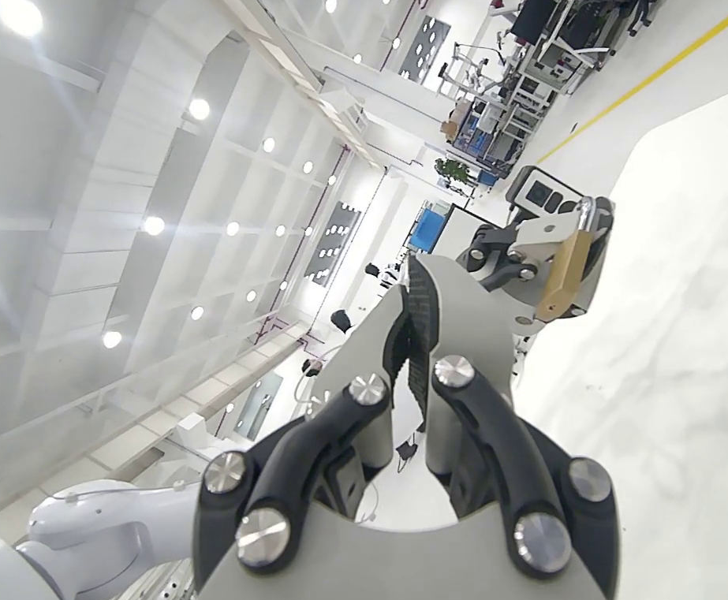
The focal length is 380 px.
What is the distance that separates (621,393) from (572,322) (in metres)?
0.186

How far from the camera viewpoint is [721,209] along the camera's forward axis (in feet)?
1.010

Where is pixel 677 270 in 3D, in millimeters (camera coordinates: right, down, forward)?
(305, -28, 338)

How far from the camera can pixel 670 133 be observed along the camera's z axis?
45.8 centimetres

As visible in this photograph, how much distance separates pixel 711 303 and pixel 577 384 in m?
0.182

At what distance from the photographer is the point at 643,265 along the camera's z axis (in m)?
0.401

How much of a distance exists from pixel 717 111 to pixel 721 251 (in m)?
0.210

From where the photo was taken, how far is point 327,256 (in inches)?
264.85

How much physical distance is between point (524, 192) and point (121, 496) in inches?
23.23

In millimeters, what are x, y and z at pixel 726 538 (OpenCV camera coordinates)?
(205, 137, 191)

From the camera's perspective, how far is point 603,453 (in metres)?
0.334

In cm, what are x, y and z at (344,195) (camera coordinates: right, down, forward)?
(-30.0, -185.3, 655.9)

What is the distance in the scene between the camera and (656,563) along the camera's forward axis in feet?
0.756

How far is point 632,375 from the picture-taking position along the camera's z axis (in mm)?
340

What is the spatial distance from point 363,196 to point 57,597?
21.200 feet

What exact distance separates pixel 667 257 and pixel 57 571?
0.744 m

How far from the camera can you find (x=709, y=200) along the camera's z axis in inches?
13.02

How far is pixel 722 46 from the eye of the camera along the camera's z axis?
5.366ft
